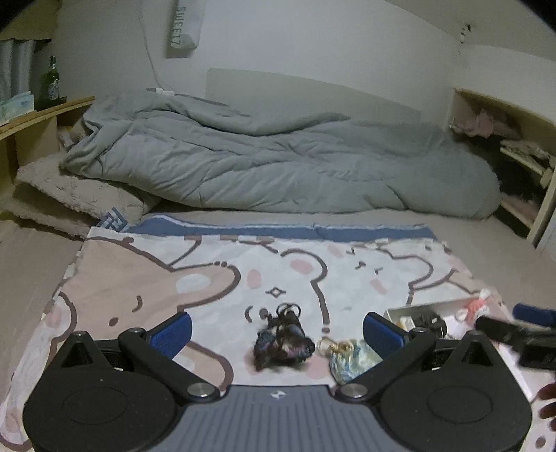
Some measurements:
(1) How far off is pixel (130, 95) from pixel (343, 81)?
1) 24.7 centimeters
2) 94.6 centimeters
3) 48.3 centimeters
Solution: 2) 94.6 centimeters
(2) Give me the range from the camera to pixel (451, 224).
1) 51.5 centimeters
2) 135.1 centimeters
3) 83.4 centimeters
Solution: 3) 83.4 centimeters
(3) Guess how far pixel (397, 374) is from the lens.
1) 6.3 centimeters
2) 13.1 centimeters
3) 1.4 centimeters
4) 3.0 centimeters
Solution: 1) 6.3 centimeters
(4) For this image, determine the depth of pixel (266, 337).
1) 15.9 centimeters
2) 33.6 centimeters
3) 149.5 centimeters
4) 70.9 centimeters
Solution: 2) 33.6 centimeters
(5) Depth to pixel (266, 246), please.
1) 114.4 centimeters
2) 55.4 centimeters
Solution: 2) 55.4 centimeters
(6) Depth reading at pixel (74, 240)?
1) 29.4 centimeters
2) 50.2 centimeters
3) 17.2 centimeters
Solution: 2) 50.2 centimeters
